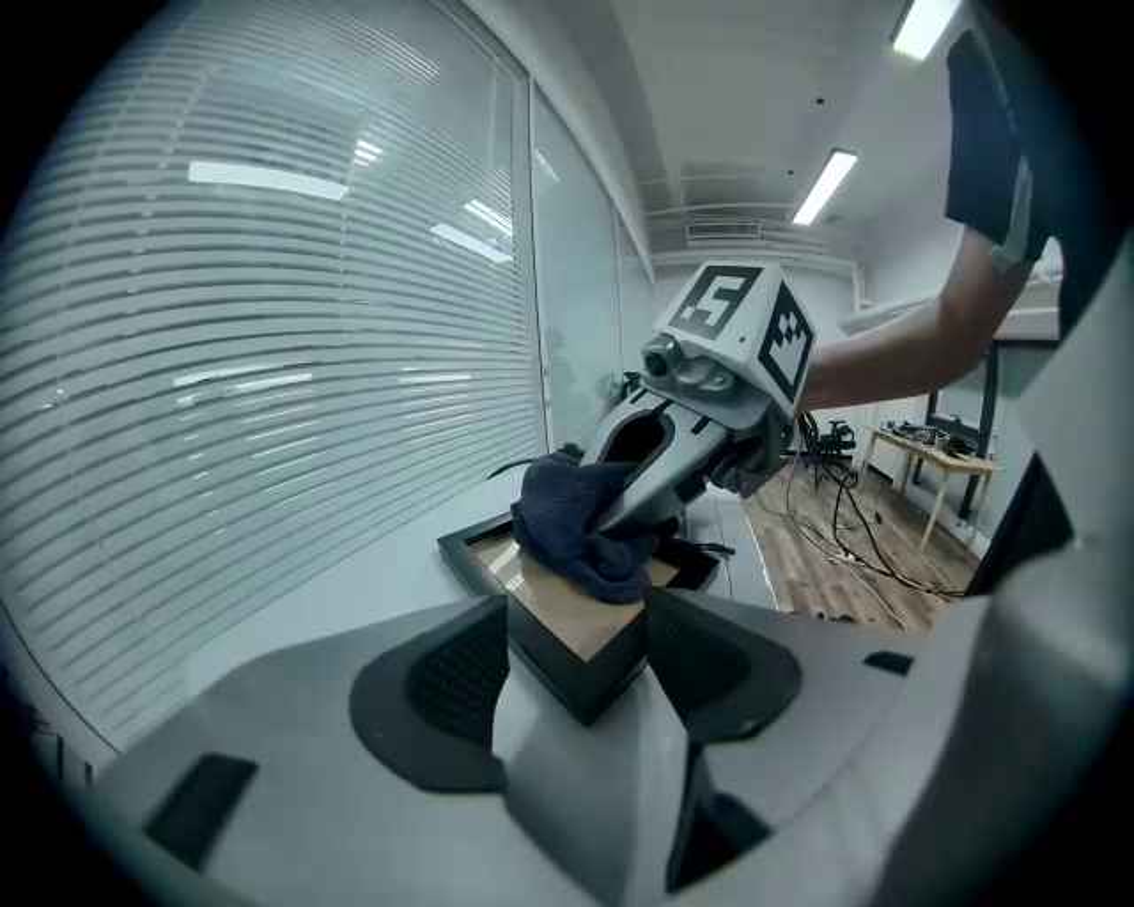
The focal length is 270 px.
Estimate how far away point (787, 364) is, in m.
0.123
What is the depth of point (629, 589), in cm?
14.6
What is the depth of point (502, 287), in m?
0.579
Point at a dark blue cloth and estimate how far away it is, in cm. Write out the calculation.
Position in the image: (564, 496)
Endpoints: (575, 582), (594, 464)
Apparent size = √((594 − 575)² + (582 − 464)²) = 120 px
True size ≈ 7.3 cm
Distance from the camera = focal length × true size ÷ apparent size = 270 × 7.3 ÷ 120 = 16.4 cm
